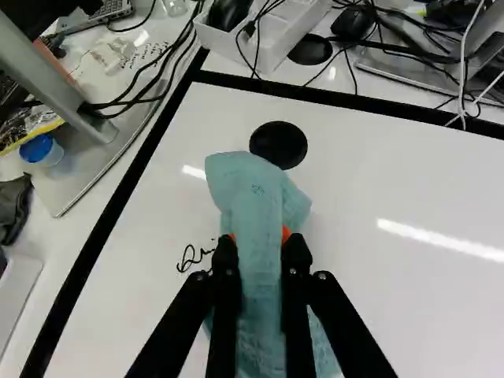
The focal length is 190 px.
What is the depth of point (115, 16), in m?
0.503
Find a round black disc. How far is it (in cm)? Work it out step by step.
Position in the image: (279, 141)
Edges: (256, 130), (305, 155)
Size in pixels = √((305 - 256)² + (155 - 130)²) = 55 px
Physical size ≈ 8.8 cm
Distance = focal length · physical size / size in pixels = 190 · 8.8 / 55 = 30.4 cm
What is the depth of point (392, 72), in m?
0.316
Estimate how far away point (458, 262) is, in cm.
22.2
